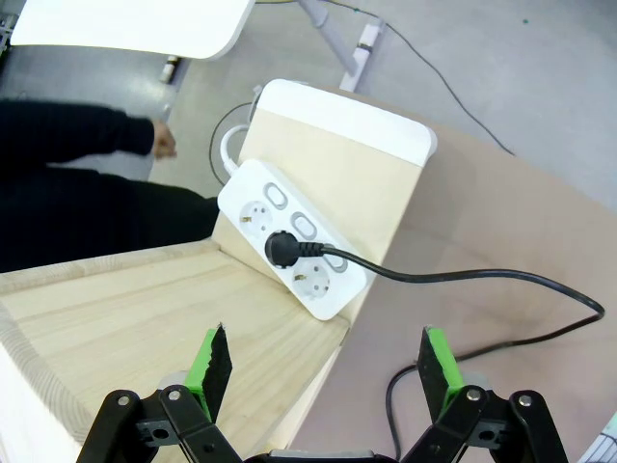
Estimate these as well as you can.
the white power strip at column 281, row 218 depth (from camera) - 35.0 cm
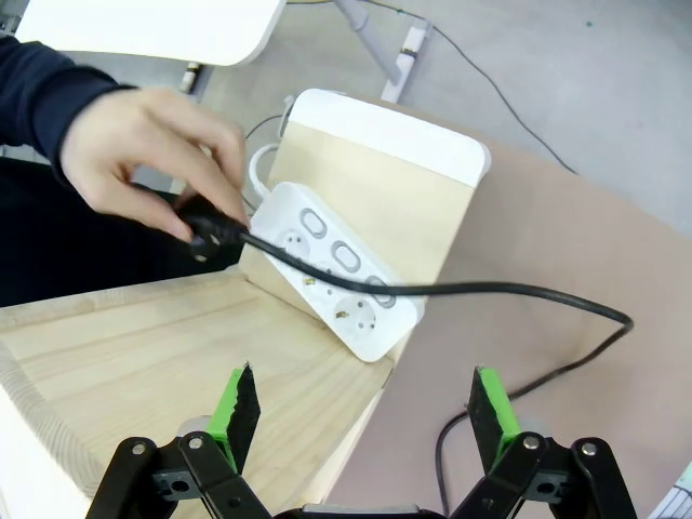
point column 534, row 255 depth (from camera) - 36.3 cm
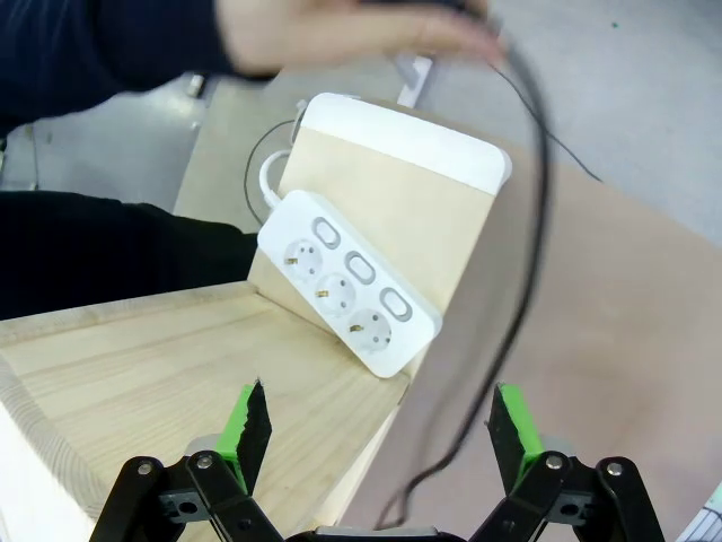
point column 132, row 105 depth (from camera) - 186.3 cm
